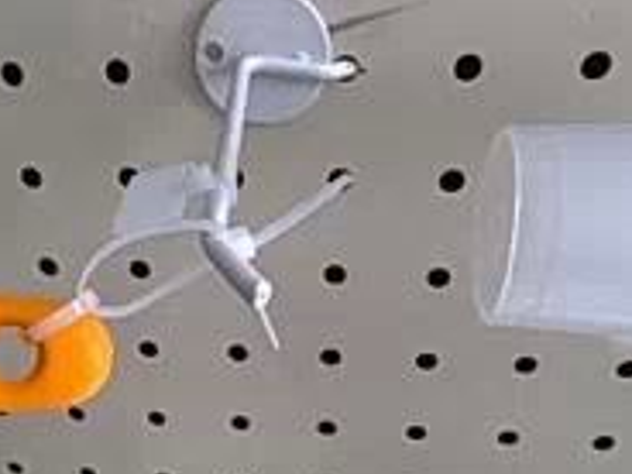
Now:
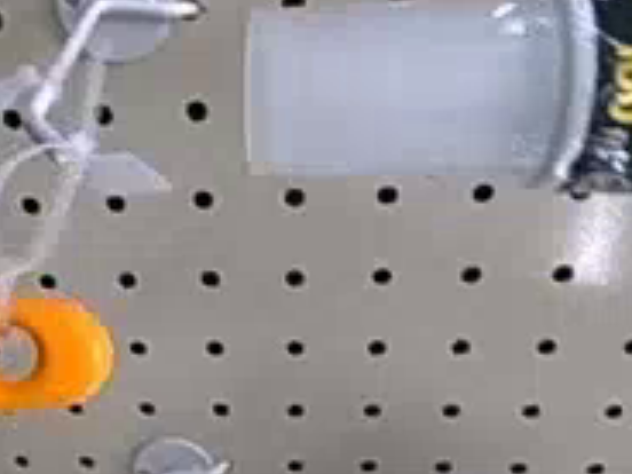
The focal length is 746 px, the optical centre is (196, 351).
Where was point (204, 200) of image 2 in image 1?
[335, 276]
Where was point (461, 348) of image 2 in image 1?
[604, 444]
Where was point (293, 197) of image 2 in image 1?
[437, 277]
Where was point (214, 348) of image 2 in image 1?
[325, 428]
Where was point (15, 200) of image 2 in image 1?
[123, 263]
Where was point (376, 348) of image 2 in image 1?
[507, 438]
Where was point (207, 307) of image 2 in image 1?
[324, 386]
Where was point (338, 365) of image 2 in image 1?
[462, 453]
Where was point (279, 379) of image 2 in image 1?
[394, 463]
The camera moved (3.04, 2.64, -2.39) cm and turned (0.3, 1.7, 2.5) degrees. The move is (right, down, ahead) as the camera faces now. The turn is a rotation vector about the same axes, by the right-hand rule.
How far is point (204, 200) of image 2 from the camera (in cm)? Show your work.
Match in image 1: (335, 276)
Lens distortion: small
With the camera's turn undone = (335, 276) rotated by (-0.3, -1.7, -2.5) degrees = (309, 275)
Shift in x = 309 - 204 = 105 px
Pixels from centre = 309 - 196 = 113 px
Depth = (focal length * move right - pixels from centre * move ahead) / shift = (746 * 3.04 - 113 * (-2.39)) / 105 = (2267.84 - (-270.07)) / 105 = 2537.91 / 105 = 24.2 cm
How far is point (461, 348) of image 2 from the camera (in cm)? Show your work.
Match in image 1: (604, 444)
Lens distortion: small
With the camera's turn undone = (604, 444) rotated by (-0.3, -1.7, -2.5) degrees = (580, 429)
Shift in x = 580 - 461 = 119 px
Pixels from centre = 580 - 196 = 384 px
Depth = (focal length * move right - pixels from centre * move ahead) / shift = (746 * 3.04 - 384 * (-2.39)) / 119 = (2267.84 - (-917.76)) / 119 = 3185.6 / 119 = 26.8 cm
